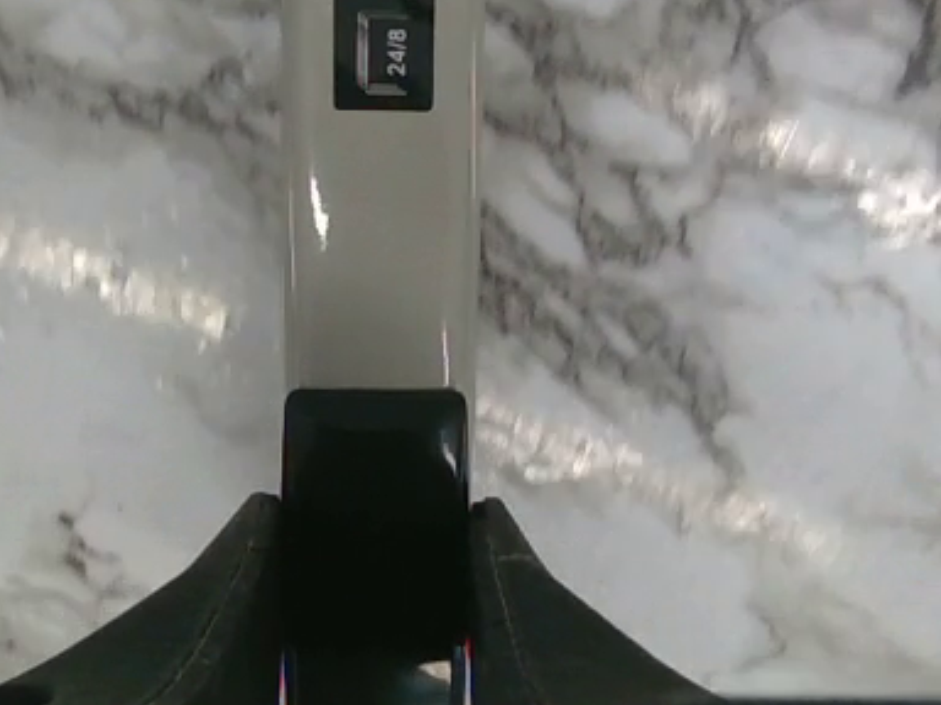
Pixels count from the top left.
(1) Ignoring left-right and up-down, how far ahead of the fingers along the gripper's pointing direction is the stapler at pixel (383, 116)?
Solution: About 0.023 meters.
